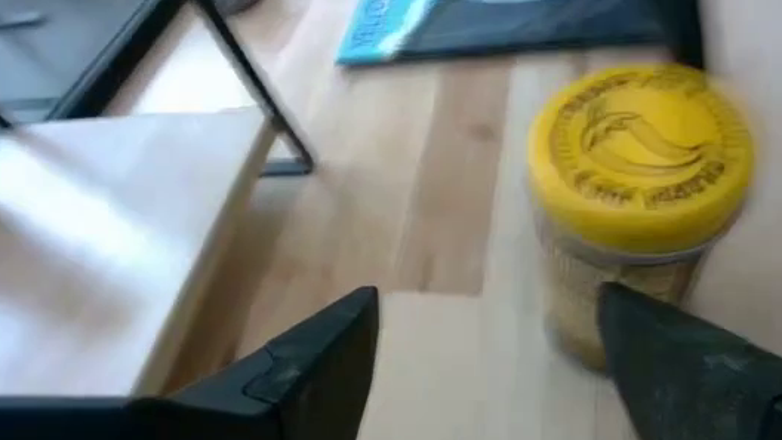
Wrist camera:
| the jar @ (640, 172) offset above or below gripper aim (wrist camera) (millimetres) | up: 31 |
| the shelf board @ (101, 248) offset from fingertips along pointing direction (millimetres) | 106 |
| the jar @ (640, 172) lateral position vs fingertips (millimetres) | right: 31 |
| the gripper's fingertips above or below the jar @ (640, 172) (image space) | below |
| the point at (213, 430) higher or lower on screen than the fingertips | lower |
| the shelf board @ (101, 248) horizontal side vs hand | left |
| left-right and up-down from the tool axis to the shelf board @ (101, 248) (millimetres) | left: 169; down: 32 |
